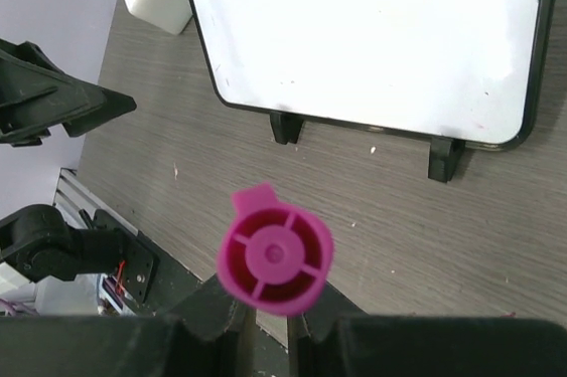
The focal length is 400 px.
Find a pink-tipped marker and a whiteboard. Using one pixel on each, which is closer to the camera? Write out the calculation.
Pink-tipped marker: at (276, 249), depth ≈ 6.6 cm
Whiteboard: at (415, 47), depth ≈ 23.3 cm
Compare the depths: 6.6 < 23.3
Answer: pink-tipped marker
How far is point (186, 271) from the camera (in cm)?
46.5
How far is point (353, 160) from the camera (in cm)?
32.5
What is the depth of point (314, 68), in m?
0.298
